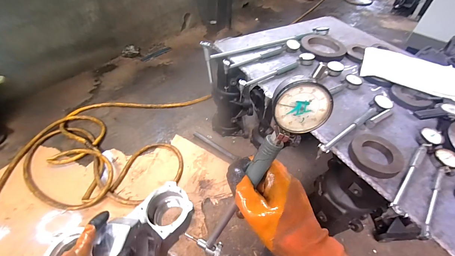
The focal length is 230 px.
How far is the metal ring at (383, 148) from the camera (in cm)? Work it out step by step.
Opposite edges: (349, 156), (403, 156)
Actual span ≈ 13.2 cm
Span in pixels = 403 - 349 = 54 px
Depth = focal length · actual span / span in pixels = 230 · 13.2 / 54 = 56.2 cm
